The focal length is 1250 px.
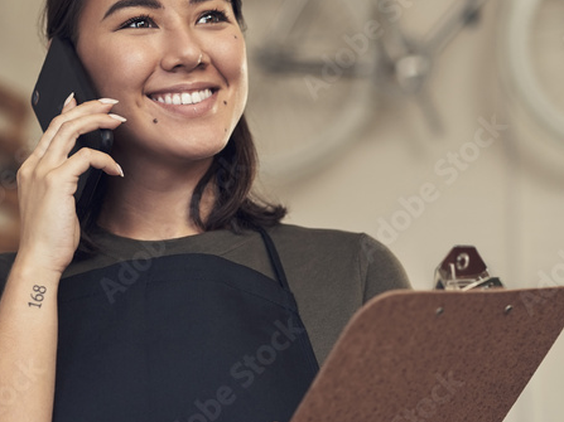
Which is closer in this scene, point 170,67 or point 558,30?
point 170,67

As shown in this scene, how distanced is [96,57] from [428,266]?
360 centimetres

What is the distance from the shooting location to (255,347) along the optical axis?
117 cm

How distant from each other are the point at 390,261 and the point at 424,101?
368 cm

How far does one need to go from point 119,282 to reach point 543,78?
3772 mm

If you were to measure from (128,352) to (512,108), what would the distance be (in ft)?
12.6

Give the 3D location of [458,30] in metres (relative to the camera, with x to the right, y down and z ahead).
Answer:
(0.69, -0.70, 4.85)

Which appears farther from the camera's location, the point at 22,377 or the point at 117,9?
the point at 117,9

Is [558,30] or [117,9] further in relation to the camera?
[558,30]

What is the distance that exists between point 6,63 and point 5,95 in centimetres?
19

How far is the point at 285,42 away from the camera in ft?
16.2

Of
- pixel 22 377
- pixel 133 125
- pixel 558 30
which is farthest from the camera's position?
pixel 558 30

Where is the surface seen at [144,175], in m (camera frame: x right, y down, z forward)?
(-0.15, -0.04, 1.34)

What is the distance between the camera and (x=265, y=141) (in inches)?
193

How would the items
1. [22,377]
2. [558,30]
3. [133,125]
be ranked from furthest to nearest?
1. [558,30]
2. [133,125]
3. [22,377]

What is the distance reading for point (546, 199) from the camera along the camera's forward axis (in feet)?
15.4

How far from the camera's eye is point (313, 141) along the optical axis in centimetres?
483

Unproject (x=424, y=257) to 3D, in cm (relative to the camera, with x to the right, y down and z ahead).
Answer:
(55, 18, 484)

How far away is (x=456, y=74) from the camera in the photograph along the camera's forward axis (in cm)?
493

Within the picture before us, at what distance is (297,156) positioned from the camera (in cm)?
483

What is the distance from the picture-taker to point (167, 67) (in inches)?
50.7

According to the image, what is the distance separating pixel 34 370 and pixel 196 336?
0.16 metres

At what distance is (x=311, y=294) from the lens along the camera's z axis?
1.22 metres
